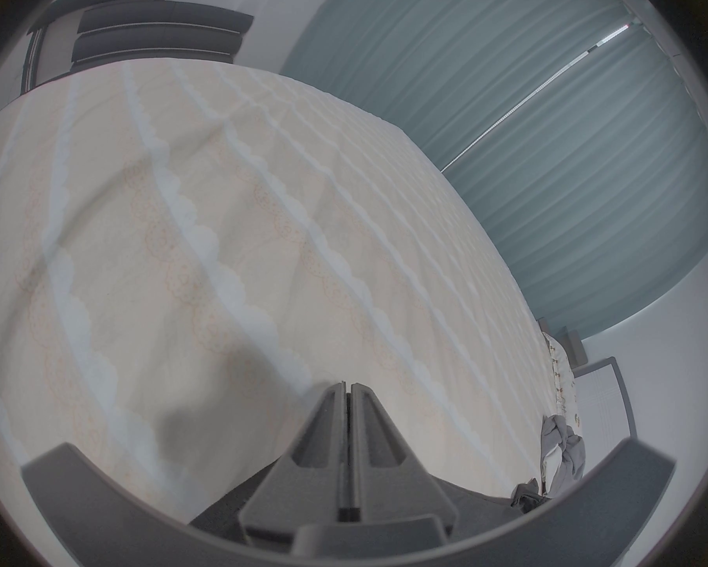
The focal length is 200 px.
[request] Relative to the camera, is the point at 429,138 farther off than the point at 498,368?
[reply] Yes
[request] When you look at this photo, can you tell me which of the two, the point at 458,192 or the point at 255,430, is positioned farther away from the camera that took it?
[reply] The point at 458,192
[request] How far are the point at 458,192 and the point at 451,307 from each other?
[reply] Approx. 116.8 centimeters
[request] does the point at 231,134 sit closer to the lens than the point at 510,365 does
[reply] Yes
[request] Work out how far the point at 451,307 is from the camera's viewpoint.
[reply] Approx. 24.1 centimeters
